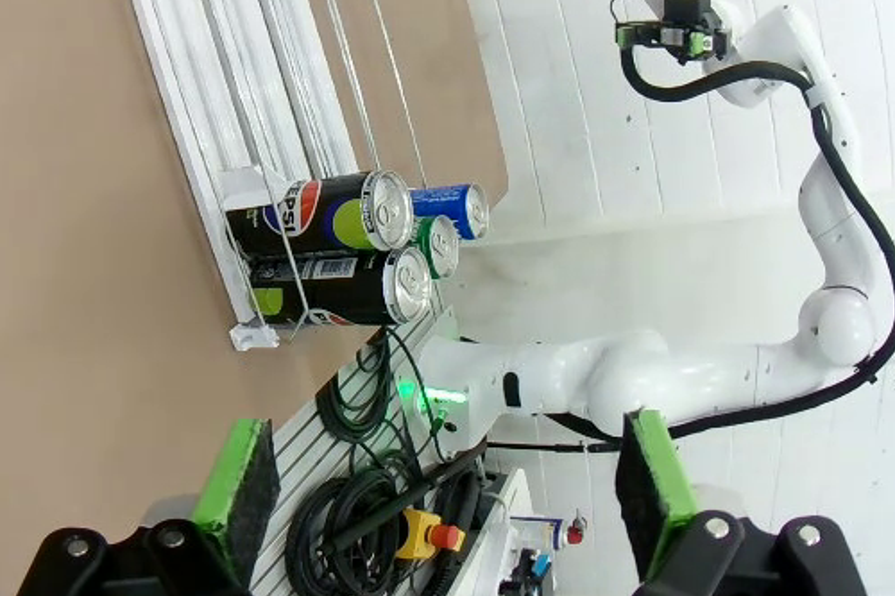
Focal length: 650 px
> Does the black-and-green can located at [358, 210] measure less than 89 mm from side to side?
yes
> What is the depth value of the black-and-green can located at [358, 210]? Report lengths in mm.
419 mm
